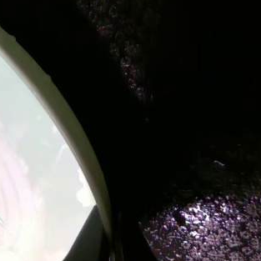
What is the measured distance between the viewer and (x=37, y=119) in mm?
88

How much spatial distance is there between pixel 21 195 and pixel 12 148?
2.0 cm

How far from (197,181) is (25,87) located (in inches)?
2.44

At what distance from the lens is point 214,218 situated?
0.090 metres

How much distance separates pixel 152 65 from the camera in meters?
0.075

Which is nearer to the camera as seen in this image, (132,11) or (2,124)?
(132,11)

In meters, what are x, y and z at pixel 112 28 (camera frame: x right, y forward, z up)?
(-0.005, 0.073, 0.028)

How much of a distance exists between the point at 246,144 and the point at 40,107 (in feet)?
0.205

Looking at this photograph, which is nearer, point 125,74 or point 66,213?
point 125,74

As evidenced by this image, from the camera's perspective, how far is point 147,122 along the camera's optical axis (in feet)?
0.271

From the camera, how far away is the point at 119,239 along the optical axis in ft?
0.221

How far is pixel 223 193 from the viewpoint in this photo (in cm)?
8.5

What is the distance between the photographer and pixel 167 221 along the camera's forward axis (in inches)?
3.77

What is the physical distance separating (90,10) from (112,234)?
6.3 centimetres

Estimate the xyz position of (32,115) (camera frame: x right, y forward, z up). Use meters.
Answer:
(-0.033, 0.087, 0.005)

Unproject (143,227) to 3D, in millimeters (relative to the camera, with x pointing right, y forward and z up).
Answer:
(4, 100, -35)

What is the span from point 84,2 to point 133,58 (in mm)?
20

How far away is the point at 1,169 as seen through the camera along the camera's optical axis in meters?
0.101

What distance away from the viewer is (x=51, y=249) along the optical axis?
0.363ft

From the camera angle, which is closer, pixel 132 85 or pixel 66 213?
pixel 132 85

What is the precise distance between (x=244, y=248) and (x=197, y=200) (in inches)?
0.87
